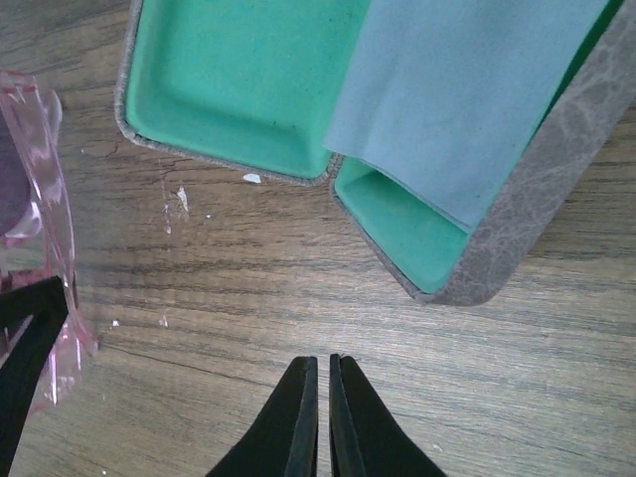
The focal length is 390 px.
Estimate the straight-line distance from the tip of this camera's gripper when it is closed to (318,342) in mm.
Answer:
64

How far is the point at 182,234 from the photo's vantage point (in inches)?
6.77

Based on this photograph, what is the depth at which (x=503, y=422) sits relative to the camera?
5.41 inches

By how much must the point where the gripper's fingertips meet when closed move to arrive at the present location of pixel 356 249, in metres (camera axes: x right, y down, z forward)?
(0.013, -0.030, 0.048)

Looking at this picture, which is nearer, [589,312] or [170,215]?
[589,312]

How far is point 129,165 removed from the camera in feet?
0.572

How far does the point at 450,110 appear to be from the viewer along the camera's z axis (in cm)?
9.8

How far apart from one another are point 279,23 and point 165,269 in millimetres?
120

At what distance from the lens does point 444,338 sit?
13.8 centimetres

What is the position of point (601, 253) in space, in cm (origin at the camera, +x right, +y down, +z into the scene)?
(8.5, 0.5, 11.4)

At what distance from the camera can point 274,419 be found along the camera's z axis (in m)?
0.063

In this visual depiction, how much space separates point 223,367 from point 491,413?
115 millimetres

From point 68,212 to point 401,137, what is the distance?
0.172 meters

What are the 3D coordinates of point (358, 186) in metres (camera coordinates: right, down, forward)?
(0.014, -0.017, 0.125)

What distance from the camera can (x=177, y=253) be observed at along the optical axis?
0.576ft

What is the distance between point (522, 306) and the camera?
0.414 feet

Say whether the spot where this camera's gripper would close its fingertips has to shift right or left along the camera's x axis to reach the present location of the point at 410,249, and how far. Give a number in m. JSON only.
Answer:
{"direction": "right", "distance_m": 0.022}

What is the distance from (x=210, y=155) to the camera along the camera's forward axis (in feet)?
0.363

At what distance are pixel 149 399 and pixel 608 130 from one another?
0.734ft

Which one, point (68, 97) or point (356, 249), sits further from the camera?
point (68, 97)

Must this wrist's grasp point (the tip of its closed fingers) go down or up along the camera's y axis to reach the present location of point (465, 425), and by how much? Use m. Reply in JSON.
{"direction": "down", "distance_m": 0.035}

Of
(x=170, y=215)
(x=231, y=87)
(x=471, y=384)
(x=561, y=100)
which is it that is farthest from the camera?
(x=170, y=215)

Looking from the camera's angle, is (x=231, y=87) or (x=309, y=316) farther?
(x=309, y=316)

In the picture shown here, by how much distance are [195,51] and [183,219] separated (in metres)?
0.084

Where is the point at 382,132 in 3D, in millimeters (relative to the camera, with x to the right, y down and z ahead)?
(19, -31, 113)

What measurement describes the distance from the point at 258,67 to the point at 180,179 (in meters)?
0.073

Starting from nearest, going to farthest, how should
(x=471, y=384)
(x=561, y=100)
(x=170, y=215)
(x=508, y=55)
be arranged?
(x=561, y=100), (x=508, y=55), (x=471, y=384), (x=170, y=215)
